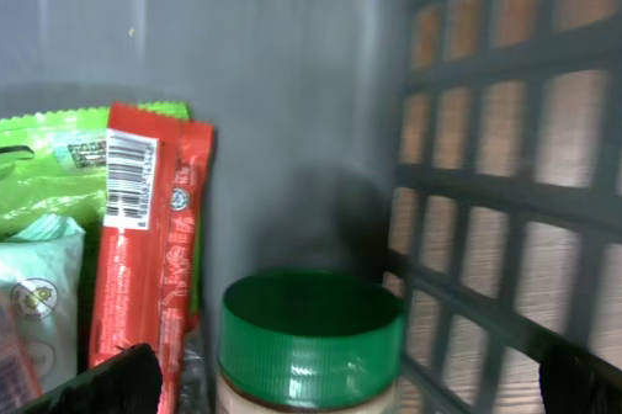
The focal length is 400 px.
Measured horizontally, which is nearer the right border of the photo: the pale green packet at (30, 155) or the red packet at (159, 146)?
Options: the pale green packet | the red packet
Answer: the red packet
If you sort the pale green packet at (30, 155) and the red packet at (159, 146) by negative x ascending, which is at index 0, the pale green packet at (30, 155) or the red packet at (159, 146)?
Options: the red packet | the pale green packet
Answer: the red packet
